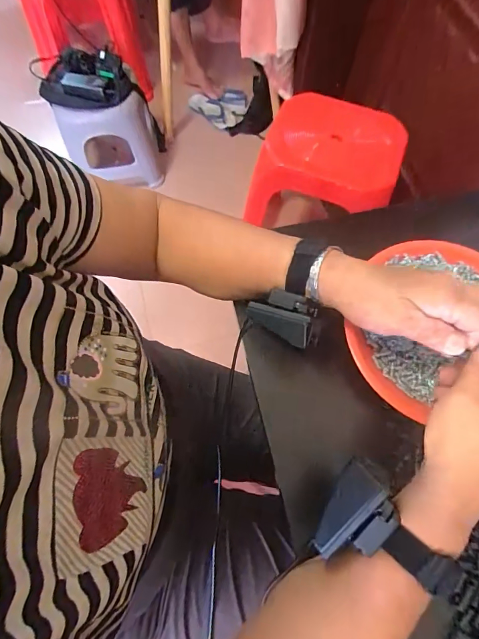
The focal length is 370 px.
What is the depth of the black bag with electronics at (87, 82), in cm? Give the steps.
Endpoints: (40, 81), (135, 84)
Actual span ≈ 28.0 cm
Span in the image = sqrt((135 - 40)^2 + (84 - 81)^2) = 95 px
Depth = focal length * actual span / span in the image = 370 * 28.0 / 95 = 109.1 cm
